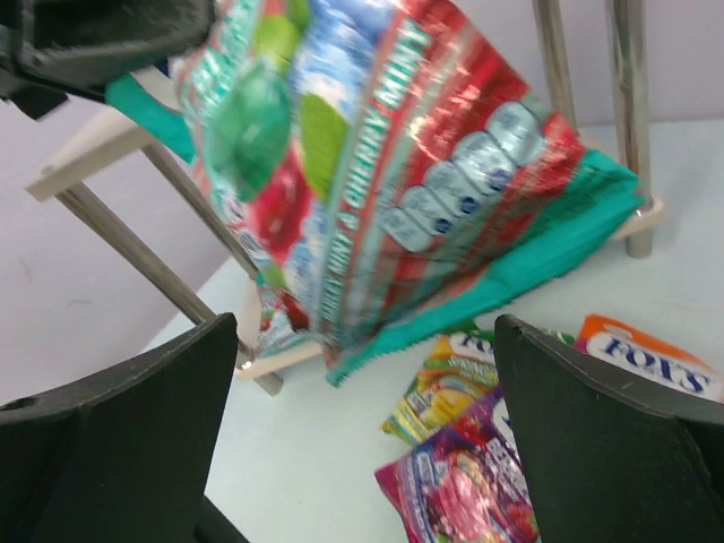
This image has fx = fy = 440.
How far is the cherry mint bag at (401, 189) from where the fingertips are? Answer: about 65mm
